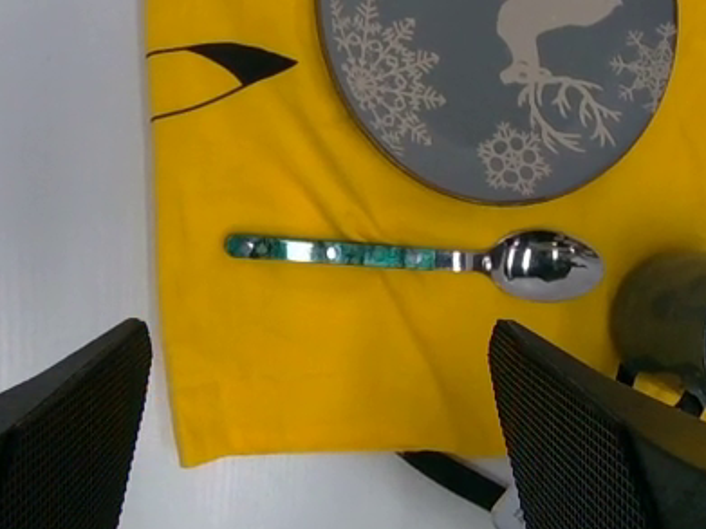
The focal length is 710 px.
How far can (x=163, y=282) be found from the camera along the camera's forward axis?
0.363m

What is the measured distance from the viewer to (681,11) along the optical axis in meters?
0.426

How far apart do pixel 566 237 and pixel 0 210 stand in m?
0.304

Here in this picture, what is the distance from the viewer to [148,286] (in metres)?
0.367

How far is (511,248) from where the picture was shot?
40.4cm

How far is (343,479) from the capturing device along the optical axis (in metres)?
0.400

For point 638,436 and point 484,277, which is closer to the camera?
point 638,436

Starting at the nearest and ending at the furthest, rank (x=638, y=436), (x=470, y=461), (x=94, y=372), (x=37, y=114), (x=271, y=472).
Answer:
(x=638, y=436) → (x=94, y=372) → (x=37, y=114) → (x=271, y=472) → (x=470, y=461)

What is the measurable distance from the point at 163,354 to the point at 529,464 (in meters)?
0.273

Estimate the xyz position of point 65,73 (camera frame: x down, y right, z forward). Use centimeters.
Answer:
(-9.7, -14.6, 35.4)

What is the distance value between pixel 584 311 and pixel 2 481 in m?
0.387

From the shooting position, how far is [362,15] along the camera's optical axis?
376 millimetres

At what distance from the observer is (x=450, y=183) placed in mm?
386

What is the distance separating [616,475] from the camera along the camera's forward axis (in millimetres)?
90

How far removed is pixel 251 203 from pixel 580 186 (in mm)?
185

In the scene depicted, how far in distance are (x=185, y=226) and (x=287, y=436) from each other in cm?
12.6

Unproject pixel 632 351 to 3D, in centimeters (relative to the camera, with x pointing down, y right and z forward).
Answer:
(5.0, 16.2, 41.4)

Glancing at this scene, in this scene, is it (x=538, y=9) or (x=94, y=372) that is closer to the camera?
(x=94, y=372)

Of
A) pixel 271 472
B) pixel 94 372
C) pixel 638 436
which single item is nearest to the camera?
pixel 638 436

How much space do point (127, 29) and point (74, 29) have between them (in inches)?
1.02

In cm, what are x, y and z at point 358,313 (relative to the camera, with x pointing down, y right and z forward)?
(2.7, 0.3, 39.1)

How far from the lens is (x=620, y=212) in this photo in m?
0.427

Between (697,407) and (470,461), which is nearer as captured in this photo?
(697,407)
